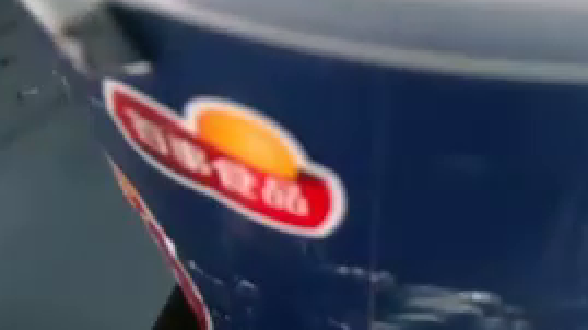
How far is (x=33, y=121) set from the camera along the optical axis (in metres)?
0.371

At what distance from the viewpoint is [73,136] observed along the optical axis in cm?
37.3

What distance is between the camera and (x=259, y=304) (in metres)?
0.061

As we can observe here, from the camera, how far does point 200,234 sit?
58 mm

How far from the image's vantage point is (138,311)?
1.084 feet

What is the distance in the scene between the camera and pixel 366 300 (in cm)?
5.5

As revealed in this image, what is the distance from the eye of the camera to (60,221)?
34.1 cm

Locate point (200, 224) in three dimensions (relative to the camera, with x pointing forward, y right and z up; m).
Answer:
(0.056, -0.007, -0.005)

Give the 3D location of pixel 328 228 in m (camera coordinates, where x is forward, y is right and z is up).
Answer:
(0.050, 0.002, -0.004)

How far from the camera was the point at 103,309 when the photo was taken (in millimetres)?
327

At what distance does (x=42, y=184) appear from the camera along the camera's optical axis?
35.3 cm
